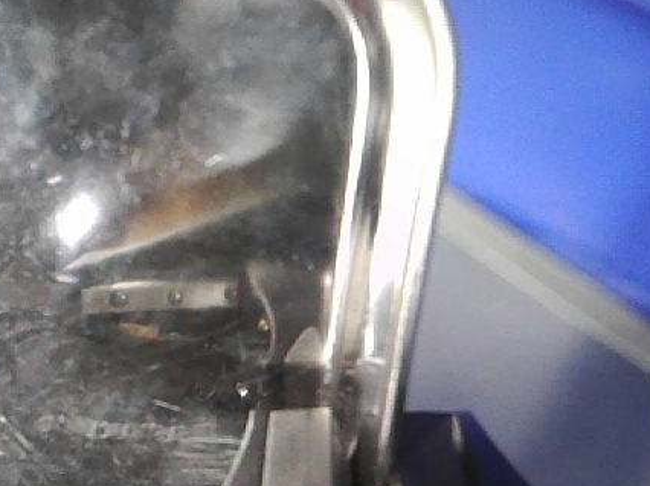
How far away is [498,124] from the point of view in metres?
0.329

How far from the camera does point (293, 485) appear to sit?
93 millimetres

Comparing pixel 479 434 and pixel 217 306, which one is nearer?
pixel 479 434

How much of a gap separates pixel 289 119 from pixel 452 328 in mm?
235

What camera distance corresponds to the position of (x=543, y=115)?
1.016 feet

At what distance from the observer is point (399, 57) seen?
12.5 cm

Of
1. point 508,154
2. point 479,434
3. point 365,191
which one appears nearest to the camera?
point 479,434

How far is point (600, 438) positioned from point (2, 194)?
27.8 cm

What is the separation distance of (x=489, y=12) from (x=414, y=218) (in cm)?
20.4

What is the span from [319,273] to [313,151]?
22mm

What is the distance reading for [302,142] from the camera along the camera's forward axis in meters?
0.136

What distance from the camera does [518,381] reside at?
1.114 ft

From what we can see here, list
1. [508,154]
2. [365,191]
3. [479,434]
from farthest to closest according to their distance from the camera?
[508,154], [365,191], [479,434]

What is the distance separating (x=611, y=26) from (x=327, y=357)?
0.238m

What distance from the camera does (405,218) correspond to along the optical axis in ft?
0.405

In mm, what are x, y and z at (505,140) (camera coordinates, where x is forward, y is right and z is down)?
(331, 79, -45)

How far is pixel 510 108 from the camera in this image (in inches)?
12.56

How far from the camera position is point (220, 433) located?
5.80 inches

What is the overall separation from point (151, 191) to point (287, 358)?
0.040 meters

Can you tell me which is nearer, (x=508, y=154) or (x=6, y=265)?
(x=6, y=265)

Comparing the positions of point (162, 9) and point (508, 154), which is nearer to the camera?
point (162, 9)

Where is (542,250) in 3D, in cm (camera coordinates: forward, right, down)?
(35.5, 10.2, 0.4)

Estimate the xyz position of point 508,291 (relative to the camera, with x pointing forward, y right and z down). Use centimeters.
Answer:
(35.7, 8.7, 2.3)
